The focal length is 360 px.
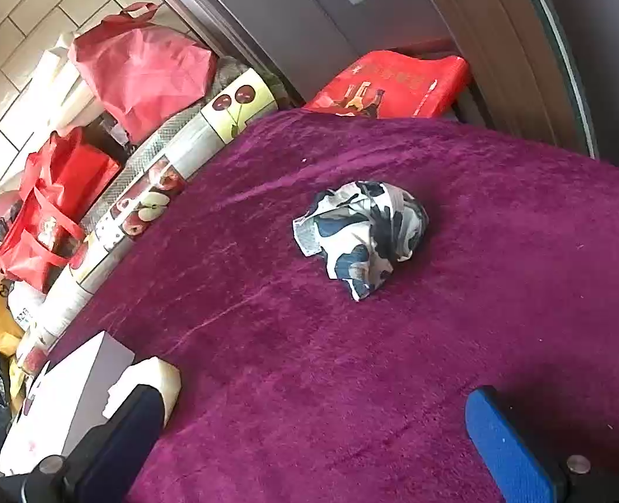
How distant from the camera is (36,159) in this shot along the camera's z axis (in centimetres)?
68.7

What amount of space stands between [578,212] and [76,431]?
1.218 ft

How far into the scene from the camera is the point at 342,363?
15.7 centimetres

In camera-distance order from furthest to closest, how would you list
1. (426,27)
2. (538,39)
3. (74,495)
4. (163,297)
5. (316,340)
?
1. (426,27)
2. (163,297)
3. (538,39)
4. (316,340)
5. (74,495)

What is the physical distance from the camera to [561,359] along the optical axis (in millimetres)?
94

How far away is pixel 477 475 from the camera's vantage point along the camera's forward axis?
0.291 ft

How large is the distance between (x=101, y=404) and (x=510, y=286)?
32.8 centimetres

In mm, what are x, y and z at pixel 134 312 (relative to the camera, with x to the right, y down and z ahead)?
(-216, 72, 402)

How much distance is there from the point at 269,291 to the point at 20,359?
2.780 feet

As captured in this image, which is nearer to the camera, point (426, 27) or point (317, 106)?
point (426, 27)

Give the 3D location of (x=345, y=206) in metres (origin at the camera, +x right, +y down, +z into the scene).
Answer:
(0.018, -0.023, 0.180)

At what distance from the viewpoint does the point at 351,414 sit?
0.446 ft

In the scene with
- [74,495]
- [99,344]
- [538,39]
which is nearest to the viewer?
[74,495]

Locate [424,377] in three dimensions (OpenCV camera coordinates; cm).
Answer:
(4.4, 4.8, 12.6)

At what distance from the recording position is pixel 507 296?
0.406 feet

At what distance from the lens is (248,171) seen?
456 mm

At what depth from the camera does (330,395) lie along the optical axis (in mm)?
149

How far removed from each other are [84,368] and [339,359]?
275mm

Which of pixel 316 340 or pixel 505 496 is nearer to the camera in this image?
pixel 505 496

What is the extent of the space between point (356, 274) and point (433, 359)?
5.2 cm

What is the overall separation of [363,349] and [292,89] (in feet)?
2.390

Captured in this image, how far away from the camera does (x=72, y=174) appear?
26.62 inches
